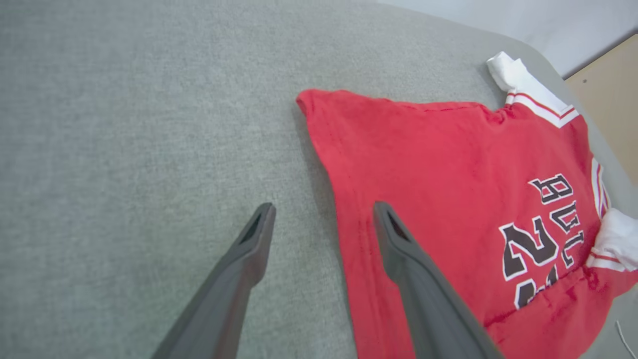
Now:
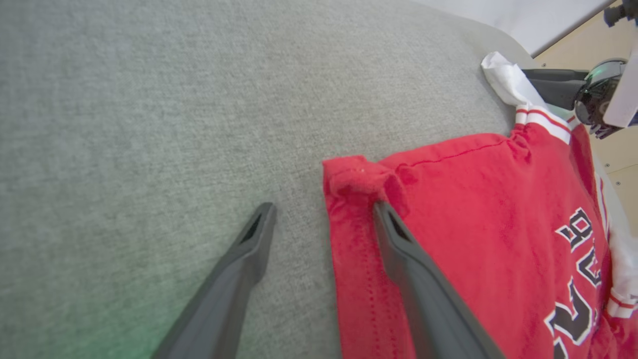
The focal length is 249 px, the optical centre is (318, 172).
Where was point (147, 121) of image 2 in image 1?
[250, 66]
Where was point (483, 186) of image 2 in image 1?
[457, 131]
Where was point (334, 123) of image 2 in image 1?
[351, 82]
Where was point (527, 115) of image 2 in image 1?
[514, 97]
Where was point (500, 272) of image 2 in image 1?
[461, 183]
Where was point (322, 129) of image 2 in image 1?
[343, 84]
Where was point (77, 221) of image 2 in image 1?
[219, 101]
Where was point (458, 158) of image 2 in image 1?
[439, 112]
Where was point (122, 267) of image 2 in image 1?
[237, 123]
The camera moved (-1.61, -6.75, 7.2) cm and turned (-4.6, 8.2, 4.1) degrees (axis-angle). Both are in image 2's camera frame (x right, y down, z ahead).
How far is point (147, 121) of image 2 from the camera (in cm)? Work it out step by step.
In image 1: (250, 66)
Lens distortion: small
Without the rotation = (250, 66) rotated by (4.6, -8.2, -4.1) degrees = (197, 42)
Shift in y = 42 - 121 = -79 px
Pixels from centre = 42 - 172 = -130 px
Depth = (focal length · move down - pixels from centre · move ahead) / shift = (249 · (-6.75) - (-130) · 7.2) / (-79) = (-1680.75 - (-936)) / (-79) = -744.75 / (-79) = 9.4 cm
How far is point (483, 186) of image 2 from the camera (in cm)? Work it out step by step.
In image 1: (457, 131)
Lens distortion: small
Without the rotation = (457, 131) rotated by (4.6, -8.2, -4.1) degrees = (412, 105)
Shift in y = 105 - 186 = -81 px
Pixels from centre = 105 - 172 = -67 px
Depth = (focal length · move down - pixels from centre · move ahead) / shift = (249 · (-6.75) - (-67) · 7.2) / (-81) = (-1680.75 - (-482.4)) / (-81) = -1198.35 / (-81) = 14.8 cm
